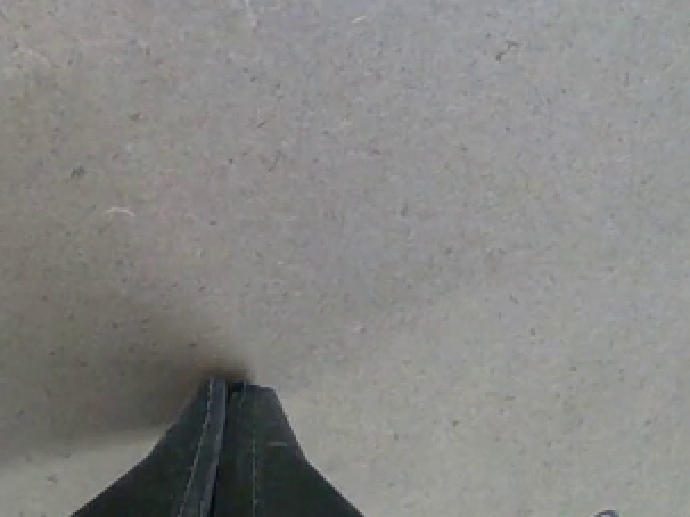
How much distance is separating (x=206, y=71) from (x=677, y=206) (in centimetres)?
9.6

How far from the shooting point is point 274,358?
0.157 metres

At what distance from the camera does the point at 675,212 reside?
6.82 inches

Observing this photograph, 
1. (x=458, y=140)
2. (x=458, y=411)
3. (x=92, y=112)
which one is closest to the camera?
(x=92, y=112)

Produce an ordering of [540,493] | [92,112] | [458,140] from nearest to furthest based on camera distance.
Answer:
1. [92,112]
2. [458,140]
3. [540,493]

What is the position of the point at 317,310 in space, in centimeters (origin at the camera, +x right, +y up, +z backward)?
(-0.5, -0.9, -15.4)

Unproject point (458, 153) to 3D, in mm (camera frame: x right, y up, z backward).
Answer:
(18, 17, -148)

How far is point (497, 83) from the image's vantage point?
0.469 feet

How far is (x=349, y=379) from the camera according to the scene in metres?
0.166

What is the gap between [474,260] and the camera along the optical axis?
0.529ft

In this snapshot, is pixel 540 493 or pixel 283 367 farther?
pixel 540 493

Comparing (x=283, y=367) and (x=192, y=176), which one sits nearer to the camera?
(x=192, y=176)

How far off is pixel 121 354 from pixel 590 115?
0.287ft

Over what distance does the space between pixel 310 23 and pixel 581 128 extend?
54mm

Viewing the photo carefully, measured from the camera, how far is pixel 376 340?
16.3 centimetres

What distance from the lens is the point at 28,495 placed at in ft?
0.502

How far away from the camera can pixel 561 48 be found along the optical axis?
0.472 ft

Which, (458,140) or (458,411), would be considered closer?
(458,140)

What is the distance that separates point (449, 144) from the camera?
146mm

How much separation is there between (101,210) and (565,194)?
8.1 centimetres

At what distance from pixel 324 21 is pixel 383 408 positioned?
0.079 metres

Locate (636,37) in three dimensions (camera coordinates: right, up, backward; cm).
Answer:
(4.7, 3.5, -14.8)
